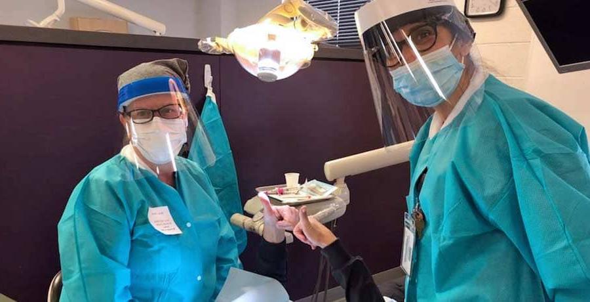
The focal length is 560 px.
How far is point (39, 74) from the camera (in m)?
1.744
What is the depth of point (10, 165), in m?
1.728
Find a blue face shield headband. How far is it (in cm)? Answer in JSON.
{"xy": [148, 89], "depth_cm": 144.9}
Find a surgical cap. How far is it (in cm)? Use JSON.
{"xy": [152, 79], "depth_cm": 145.1}
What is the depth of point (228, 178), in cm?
207.2
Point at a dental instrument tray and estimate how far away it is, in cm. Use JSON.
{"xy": [299, 193], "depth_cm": 183.8}
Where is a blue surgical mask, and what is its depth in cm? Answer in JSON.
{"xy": [424, 83], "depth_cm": 122.6}
